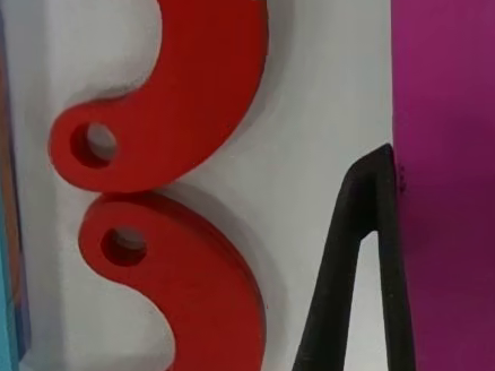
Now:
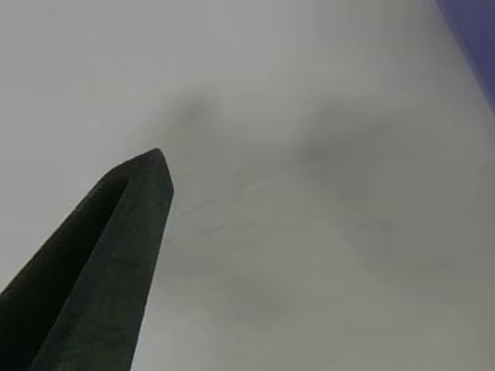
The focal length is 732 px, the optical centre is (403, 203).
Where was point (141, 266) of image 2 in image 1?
on the gripper
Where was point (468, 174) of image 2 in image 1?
out of view
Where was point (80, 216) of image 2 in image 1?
on the gripper
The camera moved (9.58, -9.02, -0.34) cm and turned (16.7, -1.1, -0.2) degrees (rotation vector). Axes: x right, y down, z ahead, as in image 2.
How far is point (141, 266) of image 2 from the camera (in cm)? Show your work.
Same point in image 1: it moves with the camera, so can't triangulate
Depth by eye ~ 11.0 cm
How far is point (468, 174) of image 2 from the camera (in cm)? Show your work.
Same point in image 1: out of view, so can't triangulate
Depth by eye ~ 15.9 cm
